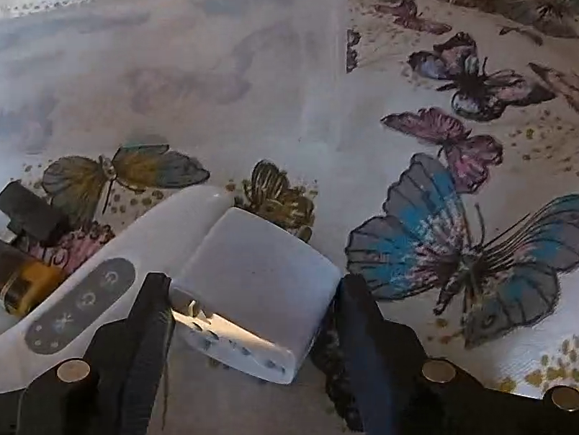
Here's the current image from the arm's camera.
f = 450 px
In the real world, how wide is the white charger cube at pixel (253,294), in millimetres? About 35 mm, judging by the image.
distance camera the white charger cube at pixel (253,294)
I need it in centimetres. About 10.1 cm from the camera.
